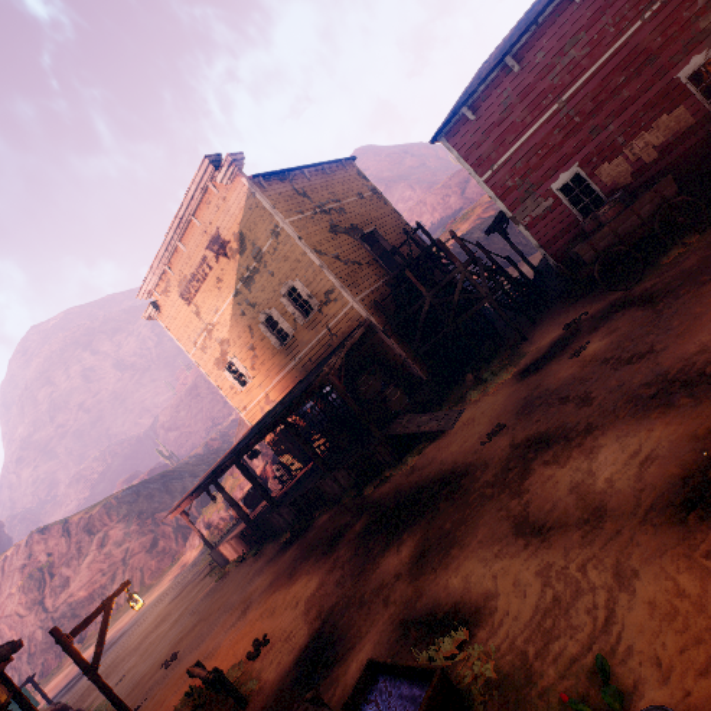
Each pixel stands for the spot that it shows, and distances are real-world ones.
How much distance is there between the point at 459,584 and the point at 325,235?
14428 millimetres

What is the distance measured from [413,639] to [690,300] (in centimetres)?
777

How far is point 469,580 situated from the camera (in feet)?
22.0

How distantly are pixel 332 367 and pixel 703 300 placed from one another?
9744mm

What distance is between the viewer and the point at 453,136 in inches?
584

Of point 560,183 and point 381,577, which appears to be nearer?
point 381,577

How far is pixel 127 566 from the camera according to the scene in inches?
1859

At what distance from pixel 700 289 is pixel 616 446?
4420 millimetres

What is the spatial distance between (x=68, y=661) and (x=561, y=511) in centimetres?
5059

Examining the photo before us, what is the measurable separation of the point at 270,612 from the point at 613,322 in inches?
437

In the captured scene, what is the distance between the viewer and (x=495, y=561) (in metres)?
6.53

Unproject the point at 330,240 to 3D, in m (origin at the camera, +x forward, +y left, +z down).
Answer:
(18.46, 0.98, -4.71)

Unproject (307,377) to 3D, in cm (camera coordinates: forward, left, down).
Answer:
(1807, 184, 79)

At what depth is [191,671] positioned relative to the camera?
975 cm

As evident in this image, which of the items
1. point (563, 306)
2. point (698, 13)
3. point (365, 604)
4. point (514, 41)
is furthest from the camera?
point (563, 306)

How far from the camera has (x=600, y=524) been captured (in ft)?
18.2

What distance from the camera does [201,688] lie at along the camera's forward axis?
10.7 meters

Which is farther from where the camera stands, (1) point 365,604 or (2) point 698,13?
(2) point 698,13

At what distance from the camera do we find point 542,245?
15.0 meters

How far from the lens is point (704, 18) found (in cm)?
1078

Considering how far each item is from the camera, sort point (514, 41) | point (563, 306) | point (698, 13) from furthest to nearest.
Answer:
point (563, 306) > point (514, 41) > point (698, 13)

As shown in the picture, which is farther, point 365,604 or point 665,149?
point 665,149

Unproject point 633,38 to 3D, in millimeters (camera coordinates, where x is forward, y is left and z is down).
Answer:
(11591, -7361, -8408)
